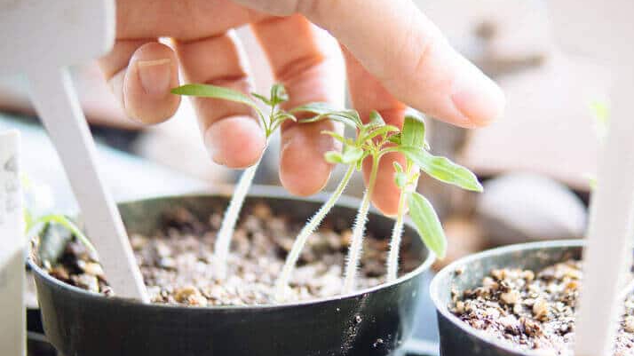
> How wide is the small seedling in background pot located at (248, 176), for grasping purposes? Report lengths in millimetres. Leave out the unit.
27
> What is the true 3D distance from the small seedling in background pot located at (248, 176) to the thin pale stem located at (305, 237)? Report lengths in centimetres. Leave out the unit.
3.2
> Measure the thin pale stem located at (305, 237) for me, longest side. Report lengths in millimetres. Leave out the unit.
36
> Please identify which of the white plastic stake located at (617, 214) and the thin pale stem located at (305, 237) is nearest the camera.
white plastic stake
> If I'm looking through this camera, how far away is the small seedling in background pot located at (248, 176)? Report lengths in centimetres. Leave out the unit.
26.6
